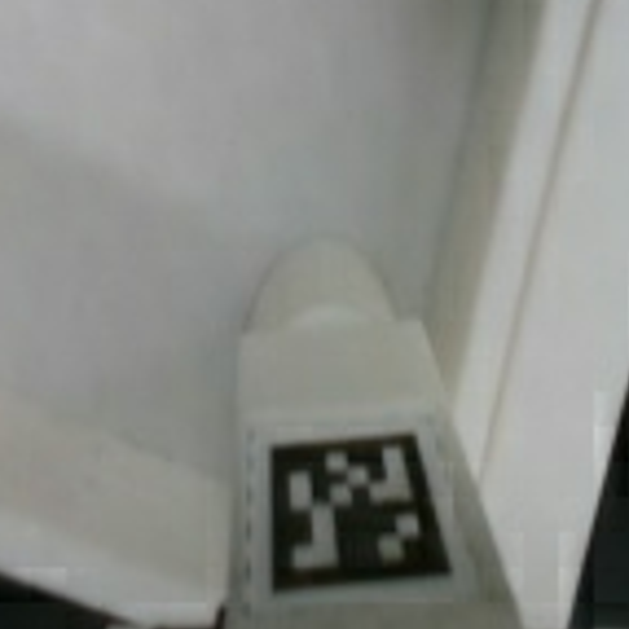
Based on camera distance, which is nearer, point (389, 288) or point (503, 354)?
point (503, 354)

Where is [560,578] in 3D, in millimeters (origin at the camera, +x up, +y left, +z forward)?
(-27, -45, 127)

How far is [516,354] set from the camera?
11.9cm

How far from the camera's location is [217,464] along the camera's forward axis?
149mm

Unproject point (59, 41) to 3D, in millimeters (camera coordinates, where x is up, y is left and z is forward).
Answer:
(29, 48, 132)

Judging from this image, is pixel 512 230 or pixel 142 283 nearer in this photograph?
pixel 512 230

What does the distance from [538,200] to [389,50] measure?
0.116ft

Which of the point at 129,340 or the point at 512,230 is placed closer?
the point at 512,230

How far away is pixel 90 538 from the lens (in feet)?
0.406

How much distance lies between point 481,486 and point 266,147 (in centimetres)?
5.5

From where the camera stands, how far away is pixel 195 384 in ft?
0.478

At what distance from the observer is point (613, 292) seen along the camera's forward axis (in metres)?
0.117

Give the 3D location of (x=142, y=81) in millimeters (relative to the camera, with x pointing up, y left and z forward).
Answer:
(25, 33, 134)

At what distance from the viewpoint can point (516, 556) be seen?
0.126m

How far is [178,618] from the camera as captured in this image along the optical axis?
125 mm

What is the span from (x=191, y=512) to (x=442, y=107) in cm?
6.7

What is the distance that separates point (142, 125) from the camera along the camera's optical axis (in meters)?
0.135

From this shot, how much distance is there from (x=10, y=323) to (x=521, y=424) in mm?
100

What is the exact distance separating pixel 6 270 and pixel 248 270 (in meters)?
0.048

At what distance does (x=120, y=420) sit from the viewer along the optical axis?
146 millimetres
